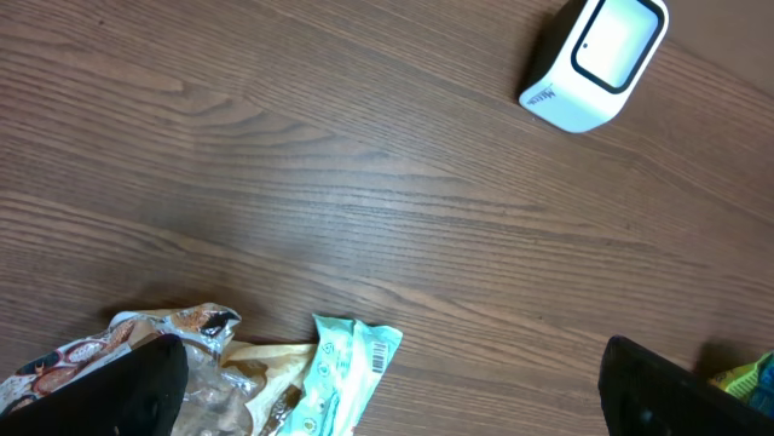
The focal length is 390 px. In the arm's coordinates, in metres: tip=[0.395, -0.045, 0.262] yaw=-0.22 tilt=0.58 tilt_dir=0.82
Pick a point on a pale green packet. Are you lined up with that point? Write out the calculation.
Pale green packet: pixel (356, 349)
Spot straight below the gripper: (294, 265)
Error right in the picture ~ 0.048 m
Error up in the picture ~ -0.066 m
Picture right, in the arm's axes = (cos(yaw), sin(yaw)) = (cos(-0.22), sin(-0.22)) = (0.976, -0.218)
Picture up, in the arm's axes = (-sin(yaw), cos(yaw)) = (0.218, 0.976)
Move = error right * picture right + error up * picture up = 0.048 * (0.976, -0.218) + (-0.066) * (0.218, 0.976) = (0.032, -0.075) m
Target = tip + move = (0.395, -0.045) + (0.032, -0.075) = (0.427, -0.120) m
Distance to move = sqrt(0.032**2 + (-0.075)**2) = 0.082 m
Lined up (within 0.02 m)? 0.082 >= 0.02, so no
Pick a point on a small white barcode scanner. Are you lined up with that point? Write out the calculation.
Small white barcode scanner: pixel (602, 35)
Spot straight below the gripper: (294, 265)
Error right in the picture ~ 0.270 m
Error up in the picture ~ 0.215 m
Picture right, in the arm's axes = (cos(yaw), sin(yaw)) = (cos(-0.22), sin(-0.22)) = (0.976, -0.218)
Picture up, in the arm's axes = (-sin(yaw), cos(yaw)) = (0.218, 0.976)
Move = error right * picture right + error up * picture up = 0.270 * (0.976, -0.218) + 0.215 * (0.218, 0.976) = (0.310, 0.151) m
Target = tip + move = (0.395, -0.045) + (0.310, 0.151) = (0.705, 0.106) m
Distance to move = sqrt(0.310**2 + 0.151**2) = 0.345 m
Lined up (within 0.02 m)? 0.345 >= 0.02, so no
